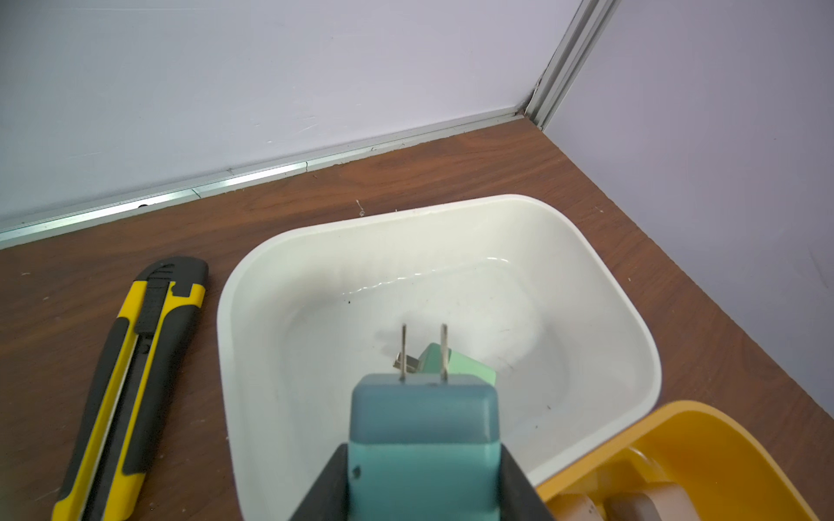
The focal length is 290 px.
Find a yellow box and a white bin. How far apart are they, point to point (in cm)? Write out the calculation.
Yellow box: at (687, 446), depth ≈ 19.5 cm
White bin: at (491, 266), depth ≈ 26.3 cm
Gap across the image ≈ 16.3 cm
Depth gap = 26.3 − 19.5 = 6.8 cm
Straight-line distance = √(gap across the image² + depth gap²) = √(16.3² + 6.8²) = 17.7 cm
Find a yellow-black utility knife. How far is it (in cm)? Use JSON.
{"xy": [128, 400], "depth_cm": 15.9}
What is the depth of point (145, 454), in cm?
15.2
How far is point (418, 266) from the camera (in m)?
0.24
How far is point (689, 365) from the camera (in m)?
0.28
